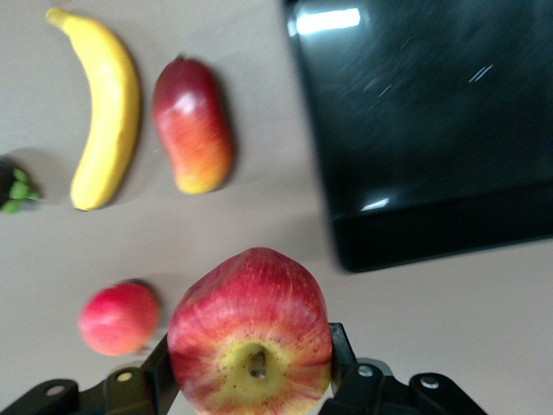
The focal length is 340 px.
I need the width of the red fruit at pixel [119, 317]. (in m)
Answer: Approx. 0.077 metres
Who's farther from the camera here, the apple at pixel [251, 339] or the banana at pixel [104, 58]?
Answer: The banana
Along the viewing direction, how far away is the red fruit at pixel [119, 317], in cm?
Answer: Approx. 35.0 centimetres
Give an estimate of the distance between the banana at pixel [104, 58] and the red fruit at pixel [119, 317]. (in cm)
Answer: Approx. 25.4 centimetres
